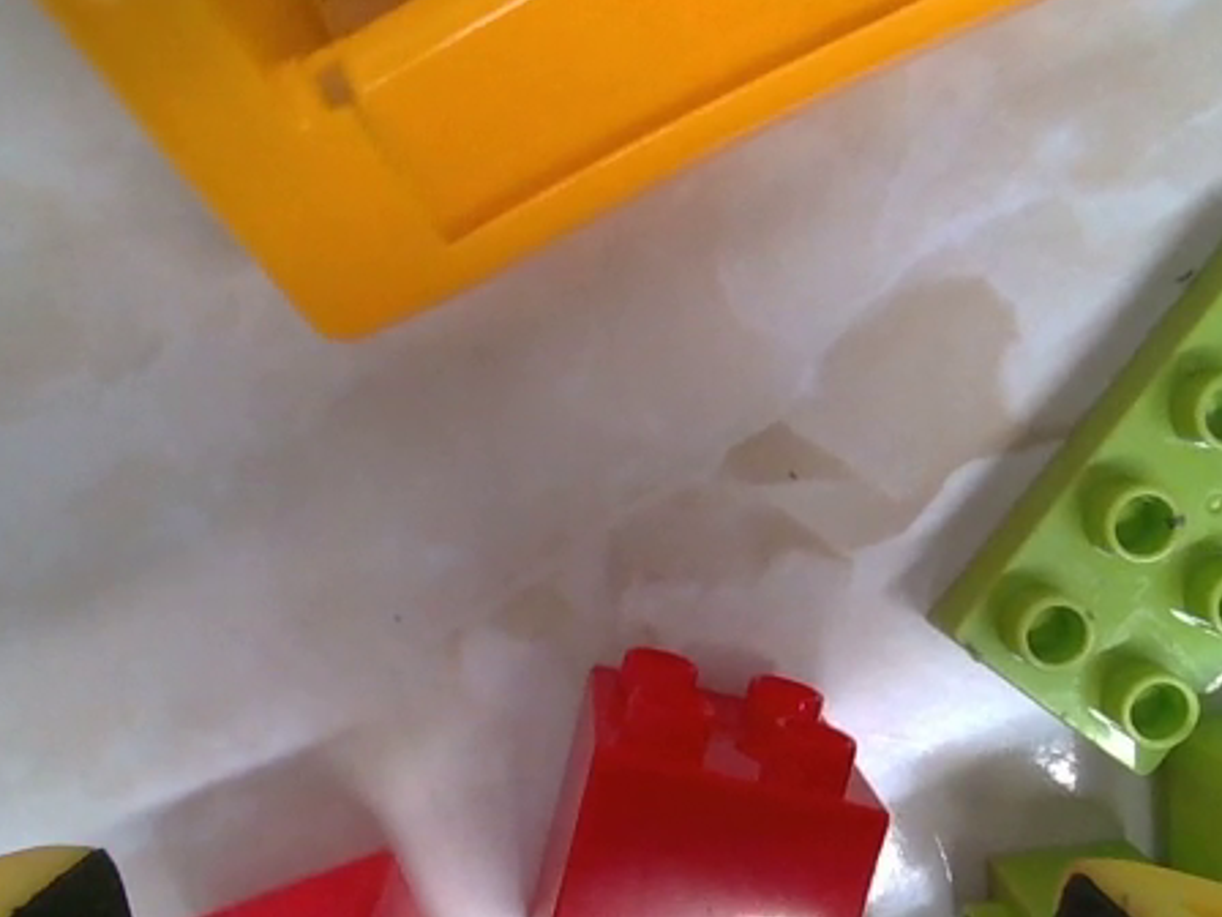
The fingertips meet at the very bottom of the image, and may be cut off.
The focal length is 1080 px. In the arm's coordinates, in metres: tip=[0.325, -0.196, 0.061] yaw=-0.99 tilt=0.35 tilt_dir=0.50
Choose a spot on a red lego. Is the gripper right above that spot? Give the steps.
Red lego: at (713, 850)
Where the gripper would land: (580, 829)
Error right in the picture ≈ 0.014 m
Error up in the picture ≈ -0.003 m
Picture right, in the arm's axes = (cos(yaw), sin(yaw)) = (cos(-0.99), sin(-0.99)) = (0.549, -0.836)
Picture up, in the arm's axes = (-sin(yaw), cos(yaw)) = (0.836, 0.549)
Move = error right * picture right + error up * picture up = 0.014 * (0.549, -0.836) + (-0.003) * (0.836, 0.549) = (0.005, -0.013) m
New position = tip + move = (0.325, -0.196) + (0.005, -0.013) = (0.330, -0.209) m
Length of the move = sqrt(0.005^2 + (-0.013)^2) = 0.014 m
Lined up (within 0.02 m)? 0.014 < 0.02, so yes
